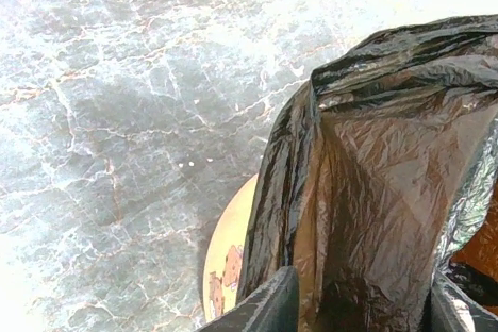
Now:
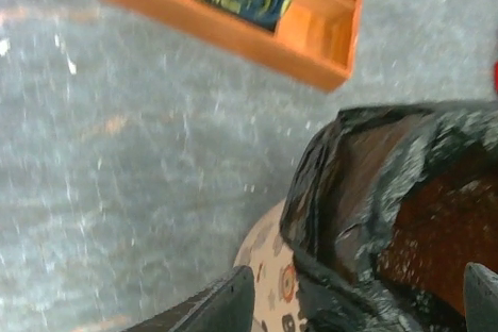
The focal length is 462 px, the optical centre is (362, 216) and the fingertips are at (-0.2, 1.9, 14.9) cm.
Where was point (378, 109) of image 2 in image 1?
[379, 55]
